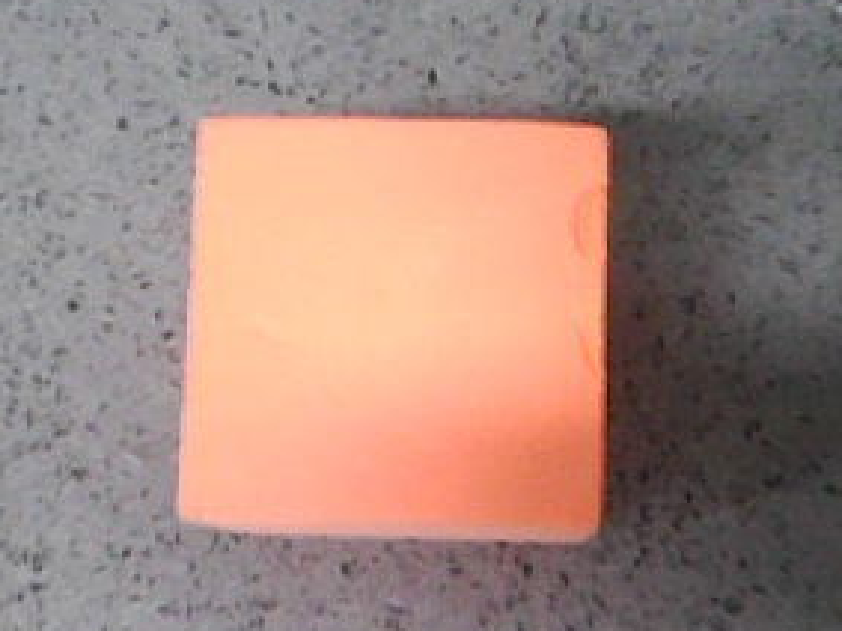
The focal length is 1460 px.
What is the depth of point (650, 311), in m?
0.271
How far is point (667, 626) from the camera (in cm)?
26.3
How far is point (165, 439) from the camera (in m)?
0.271
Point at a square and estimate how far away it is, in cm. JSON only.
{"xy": [397, 328], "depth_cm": 21.1}
